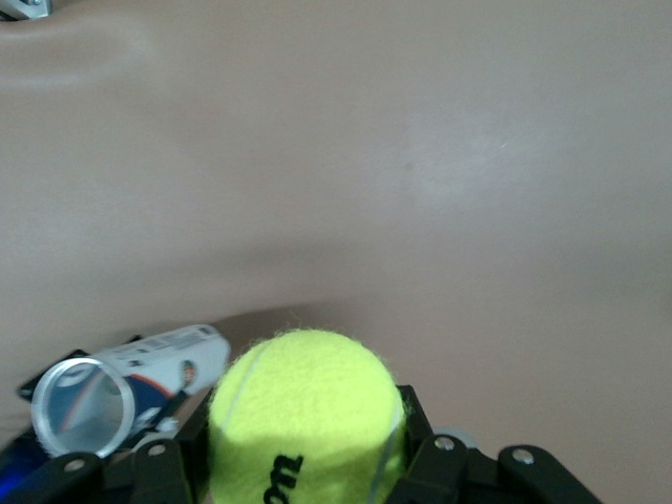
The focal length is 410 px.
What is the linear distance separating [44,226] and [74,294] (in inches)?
3.68

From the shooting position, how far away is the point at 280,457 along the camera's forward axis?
0.364 ft

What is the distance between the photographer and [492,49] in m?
0.47

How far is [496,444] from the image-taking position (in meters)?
0.52

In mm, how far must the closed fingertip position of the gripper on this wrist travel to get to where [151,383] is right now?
210

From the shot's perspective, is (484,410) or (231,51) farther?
(484,410)

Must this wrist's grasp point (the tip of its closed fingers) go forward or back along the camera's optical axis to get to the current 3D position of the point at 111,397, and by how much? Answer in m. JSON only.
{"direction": "forward", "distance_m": 0.151}

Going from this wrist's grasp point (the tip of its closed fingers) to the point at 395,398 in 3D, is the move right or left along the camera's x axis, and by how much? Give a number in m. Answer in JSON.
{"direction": "right", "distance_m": 0.029}

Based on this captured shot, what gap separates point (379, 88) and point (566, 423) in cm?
48.0

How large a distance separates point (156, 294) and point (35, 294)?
0.16 m

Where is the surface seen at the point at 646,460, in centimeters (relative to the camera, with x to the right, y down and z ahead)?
(39.4, 26.5, 51.6)

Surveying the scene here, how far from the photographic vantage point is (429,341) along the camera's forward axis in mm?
509

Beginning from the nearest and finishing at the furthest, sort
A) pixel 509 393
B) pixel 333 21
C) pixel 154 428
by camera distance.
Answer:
pixel 154 428
pixel 333 21
pixel 509 393

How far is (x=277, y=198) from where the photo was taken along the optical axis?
0.50 metres

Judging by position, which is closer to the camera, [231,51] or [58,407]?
[58,407]

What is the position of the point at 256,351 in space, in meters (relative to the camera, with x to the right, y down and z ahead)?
(-0.028, 0.033, 0.137)

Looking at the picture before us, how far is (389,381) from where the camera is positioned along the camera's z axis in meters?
0.13

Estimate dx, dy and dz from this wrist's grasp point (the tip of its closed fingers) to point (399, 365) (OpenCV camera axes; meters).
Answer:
(0.088, 0.083, 0.351)

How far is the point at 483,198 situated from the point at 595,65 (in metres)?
0.20

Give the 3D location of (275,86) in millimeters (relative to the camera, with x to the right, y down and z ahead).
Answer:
(-75, -199, 481)

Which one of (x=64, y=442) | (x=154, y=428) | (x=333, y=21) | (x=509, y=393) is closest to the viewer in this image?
(x=64, y=442)

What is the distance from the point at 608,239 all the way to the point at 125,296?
23.79 inches

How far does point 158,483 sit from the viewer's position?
9.2cm

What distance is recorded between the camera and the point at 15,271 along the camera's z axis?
1.701 ft

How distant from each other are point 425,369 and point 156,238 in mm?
376

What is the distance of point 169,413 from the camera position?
33.9 cm

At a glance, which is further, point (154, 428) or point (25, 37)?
point (25, 37)
